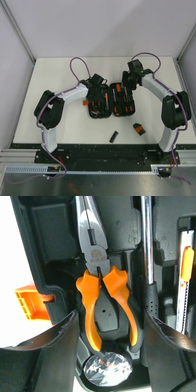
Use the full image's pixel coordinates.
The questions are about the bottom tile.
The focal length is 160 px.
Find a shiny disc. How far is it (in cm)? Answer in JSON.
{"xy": [108, 369], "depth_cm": 18.1}
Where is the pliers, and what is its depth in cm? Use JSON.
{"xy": [90, 297], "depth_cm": 13.2}
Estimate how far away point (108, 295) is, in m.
0.155
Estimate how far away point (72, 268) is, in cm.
14.1
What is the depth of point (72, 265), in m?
0.140
